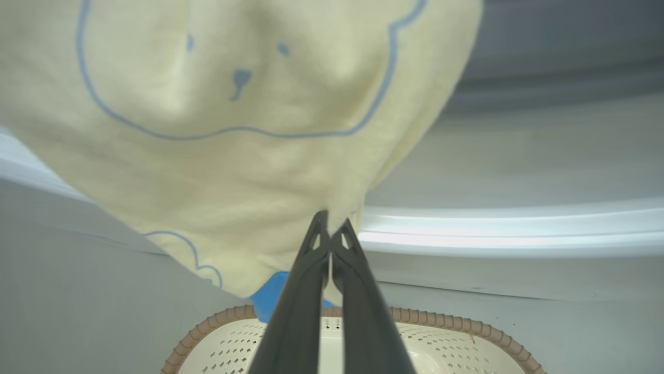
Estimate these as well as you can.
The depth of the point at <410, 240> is 13.8 centimetres.
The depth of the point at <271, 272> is 14.3 centimetres.
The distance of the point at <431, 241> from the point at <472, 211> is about 2.6 centimetres.
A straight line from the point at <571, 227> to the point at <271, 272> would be 14.6 centimetres long.
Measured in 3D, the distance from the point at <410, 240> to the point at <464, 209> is 3.2 centimetres.
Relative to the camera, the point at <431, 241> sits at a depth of 13.4 centimetres.
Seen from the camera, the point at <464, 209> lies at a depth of 12.1 centimetres.
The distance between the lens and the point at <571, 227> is 10.6 centimetres.
